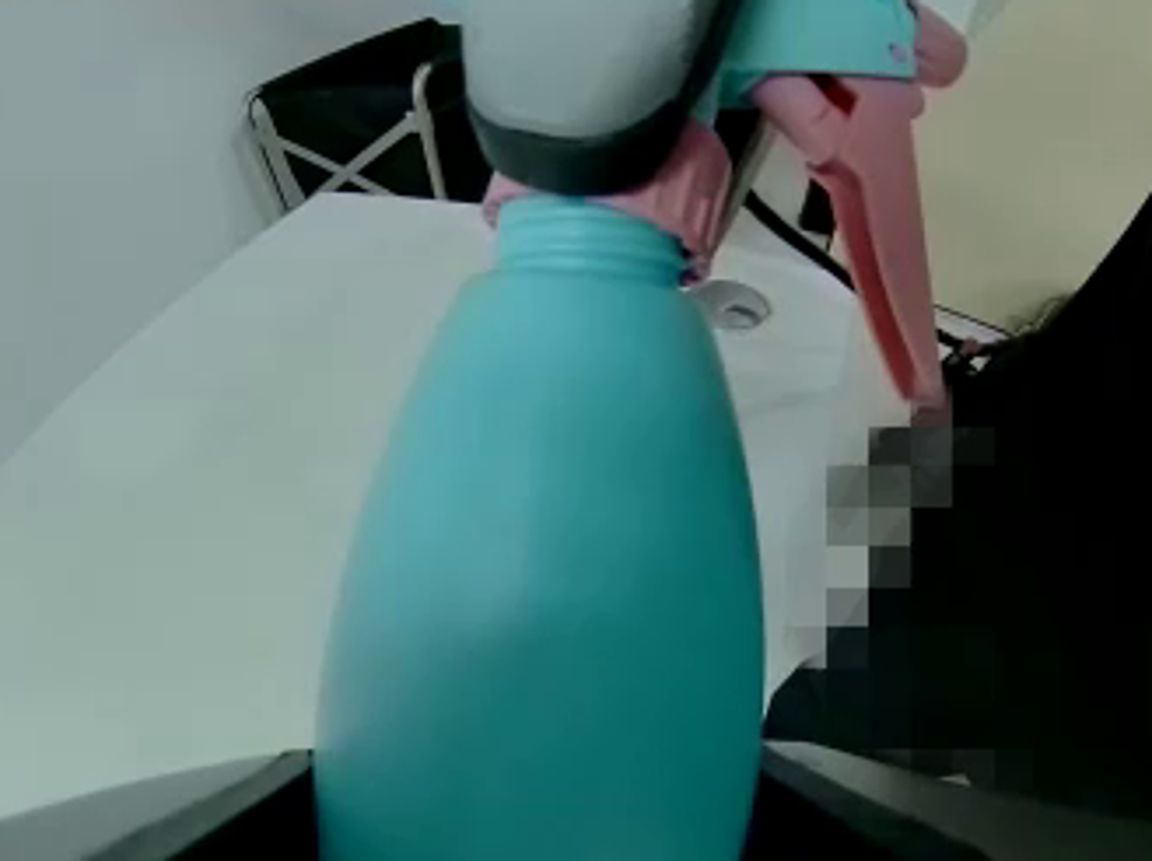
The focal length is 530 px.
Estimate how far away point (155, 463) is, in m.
0.341
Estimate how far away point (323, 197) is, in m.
0.575
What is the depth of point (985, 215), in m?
1.373
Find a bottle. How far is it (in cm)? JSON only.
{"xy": [540, 694], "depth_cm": 5.8}
